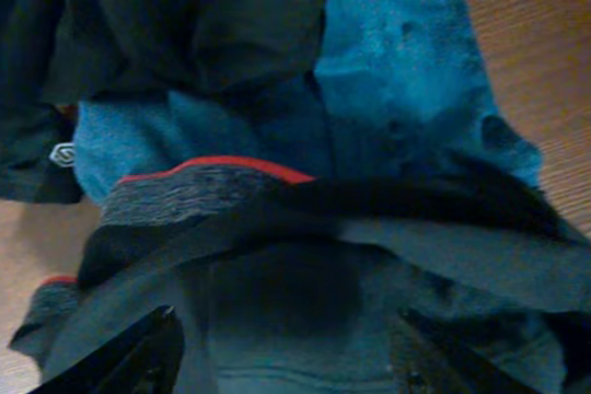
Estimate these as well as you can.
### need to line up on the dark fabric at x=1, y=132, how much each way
Left 17.7 cm, up 1.6 cm.

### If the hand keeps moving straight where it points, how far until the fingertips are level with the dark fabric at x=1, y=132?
14.2 cm.

